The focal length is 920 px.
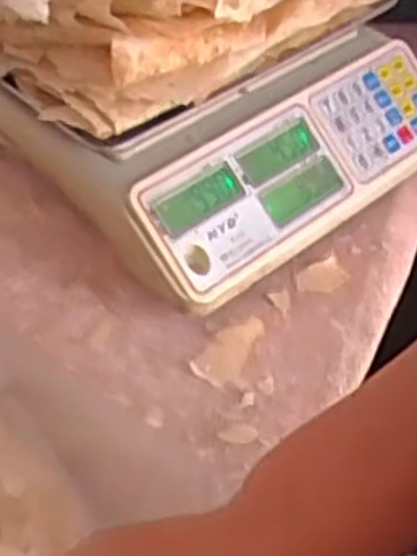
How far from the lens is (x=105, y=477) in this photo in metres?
0.474

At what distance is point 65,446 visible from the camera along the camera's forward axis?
0.476 meters

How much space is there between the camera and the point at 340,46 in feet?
2.477

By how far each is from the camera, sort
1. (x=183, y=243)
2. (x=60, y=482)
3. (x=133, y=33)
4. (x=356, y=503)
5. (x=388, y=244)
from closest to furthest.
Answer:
(x=356, y=503), (x=60, y=482), (x=133, y=33), (x=183, y=243), (x=388, y=244)

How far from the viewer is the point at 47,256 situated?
68.5 cm

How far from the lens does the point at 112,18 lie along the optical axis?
22.99 inches

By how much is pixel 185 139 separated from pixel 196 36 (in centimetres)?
9.1

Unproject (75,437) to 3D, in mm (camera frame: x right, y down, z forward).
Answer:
(-69, 82, 486)

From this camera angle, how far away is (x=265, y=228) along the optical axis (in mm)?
680

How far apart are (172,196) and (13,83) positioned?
0.142 meters

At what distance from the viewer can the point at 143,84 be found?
605 millimetres

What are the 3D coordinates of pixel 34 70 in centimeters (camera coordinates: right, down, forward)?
(-12.2, -14.6, 63.9)

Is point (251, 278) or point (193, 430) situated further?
point (251, 278)

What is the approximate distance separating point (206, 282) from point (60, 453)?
20.6 centimetres

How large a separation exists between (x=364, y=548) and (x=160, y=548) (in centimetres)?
6.9

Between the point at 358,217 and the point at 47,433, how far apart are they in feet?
1.162

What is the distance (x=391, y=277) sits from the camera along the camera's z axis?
72.3 centimetres

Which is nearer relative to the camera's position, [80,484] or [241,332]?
[80,484]

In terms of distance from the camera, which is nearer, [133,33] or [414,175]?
[133,33]

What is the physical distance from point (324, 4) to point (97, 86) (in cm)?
19.6

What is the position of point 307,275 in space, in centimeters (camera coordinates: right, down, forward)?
(7.4, -0.2, 70.0)

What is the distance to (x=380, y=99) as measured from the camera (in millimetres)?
762

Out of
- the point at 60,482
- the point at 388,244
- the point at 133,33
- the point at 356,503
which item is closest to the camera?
the point at 356,503
